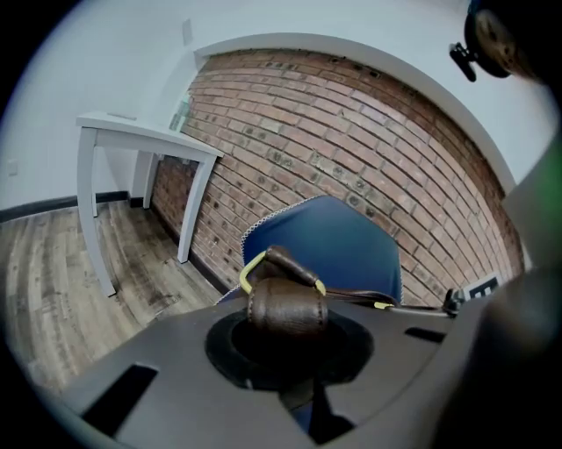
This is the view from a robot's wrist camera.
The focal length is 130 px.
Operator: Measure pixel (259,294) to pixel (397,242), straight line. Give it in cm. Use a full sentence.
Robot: Between pixel (259,294) and pixel (397,242), the distance is 55.6 centimeters.
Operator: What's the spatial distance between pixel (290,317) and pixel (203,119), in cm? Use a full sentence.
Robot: Taking depth into account, pixel (290,317) and pixel (203,119) are 99.2 centimeters apart.
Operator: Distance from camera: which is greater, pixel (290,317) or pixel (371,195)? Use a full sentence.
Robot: Checking pixel (290,317) against pixel (371,195), the farther from the camera turns out to be pixel (371,195).
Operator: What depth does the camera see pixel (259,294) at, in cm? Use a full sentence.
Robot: The distance between the lens and pixel (259,294) is 8.2 centimeters.
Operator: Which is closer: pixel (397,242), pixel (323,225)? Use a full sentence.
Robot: Comparing how far pixel (397,242) and pixel (323,225) are from the camera, the nearer is pixel (323,225).
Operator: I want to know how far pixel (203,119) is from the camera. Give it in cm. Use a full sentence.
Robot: From the lens, pixel (203,119) is about 59.6 centimeters away.
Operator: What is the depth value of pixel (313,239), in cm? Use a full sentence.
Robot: From where the picture was taken, pixel (313,239) is about 31.7 centimeters away.
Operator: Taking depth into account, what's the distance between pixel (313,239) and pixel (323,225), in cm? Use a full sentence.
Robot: Between pixel (313,239) and pixel (323,225), the distance is 4.3 centimeters.
